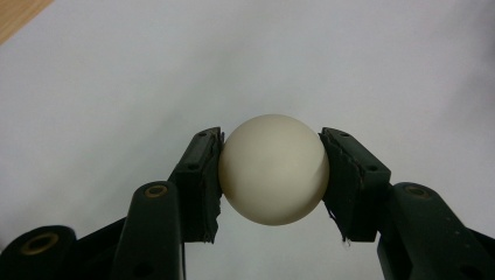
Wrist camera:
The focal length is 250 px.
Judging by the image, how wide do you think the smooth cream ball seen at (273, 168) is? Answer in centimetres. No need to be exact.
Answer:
Somewhere near 4 centimetres.
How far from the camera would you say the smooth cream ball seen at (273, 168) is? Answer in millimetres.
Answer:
I'd say 83 millimetres.
